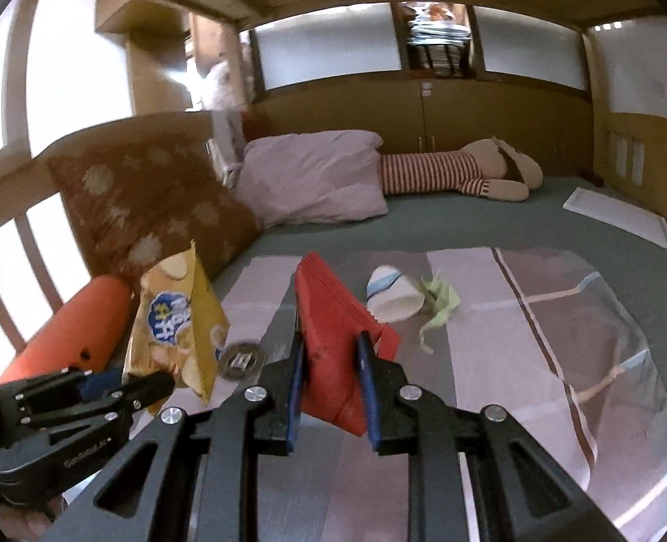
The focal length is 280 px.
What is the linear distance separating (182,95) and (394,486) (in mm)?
3076

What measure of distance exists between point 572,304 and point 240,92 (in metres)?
1.496

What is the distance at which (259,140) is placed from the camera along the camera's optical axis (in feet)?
3.157

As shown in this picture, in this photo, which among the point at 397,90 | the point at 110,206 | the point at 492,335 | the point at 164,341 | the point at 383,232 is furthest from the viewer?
the point at 397,90

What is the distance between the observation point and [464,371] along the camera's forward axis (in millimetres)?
308

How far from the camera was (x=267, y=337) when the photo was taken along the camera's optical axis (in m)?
0.422

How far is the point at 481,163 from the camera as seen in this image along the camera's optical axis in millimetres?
876

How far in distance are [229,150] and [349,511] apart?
121.5cm

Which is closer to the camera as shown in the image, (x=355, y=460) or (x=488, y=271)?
(x=355, y=460)

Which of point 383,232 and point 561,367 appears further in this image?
point 383,232

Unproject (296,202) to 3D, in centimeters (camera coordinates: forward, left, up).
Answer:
(81.9, 10.9, 20.2)

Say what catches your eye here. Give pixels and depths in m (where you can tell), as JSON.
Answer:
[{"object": "white flat panel", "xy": [621, 219]}, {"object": "red snack bag", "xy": [333, 334], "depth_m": 0.118}, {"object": "yellow bag", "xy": [178, 320], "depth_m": 0.180}, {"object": "green bed", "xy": [475, 224], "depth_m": 0.682}, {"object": "white paper cup", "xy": [393, 295], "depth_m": 0.406}, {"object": "crumpled green paper", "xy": [441, 304], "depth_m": 0.385}]

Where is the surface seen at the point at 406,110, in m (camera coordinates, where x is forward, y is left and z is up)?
(1.128, -0.339, 0.745)

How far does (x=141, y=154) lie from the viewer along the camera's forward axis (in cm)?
51.1

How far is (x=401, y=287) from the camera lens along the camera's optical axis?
41.3cm

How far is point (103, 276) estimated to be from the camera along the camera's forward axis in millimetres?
443

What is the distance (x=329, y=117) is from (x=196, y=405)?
1.284 metres

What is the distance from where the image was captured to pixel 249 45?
108.6cm
